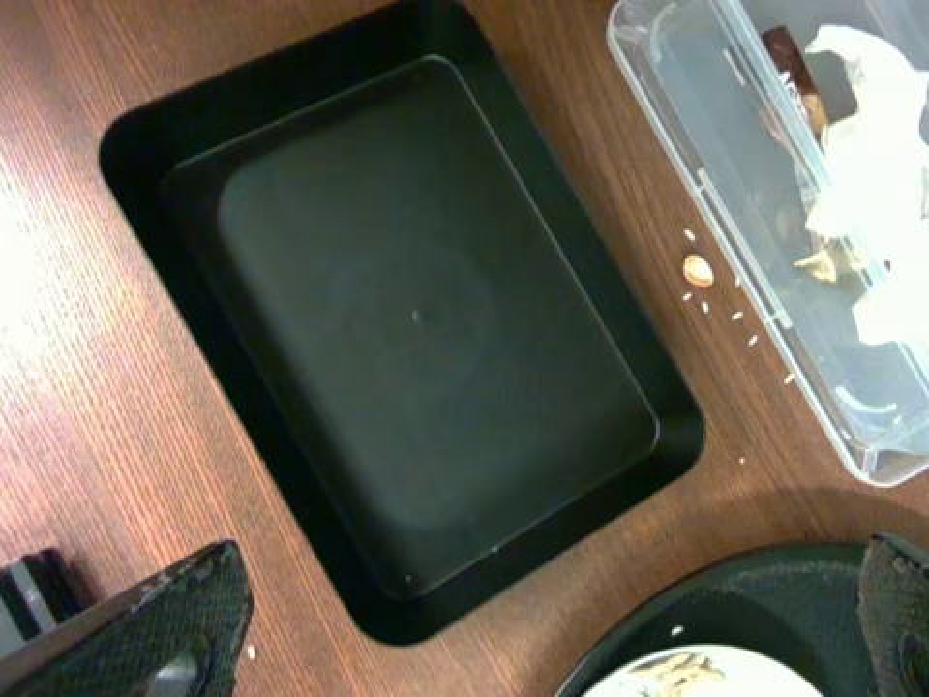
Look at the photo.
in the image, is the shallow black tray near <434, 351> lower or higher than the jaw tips Higher.
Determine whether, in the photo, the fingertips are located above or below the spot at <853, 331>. Below.
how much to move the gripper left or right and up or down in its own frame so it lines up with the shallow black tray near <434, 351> 6.5 cm to the left / 7.4 cm down.
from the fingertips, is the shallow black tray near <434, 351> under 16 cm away No.
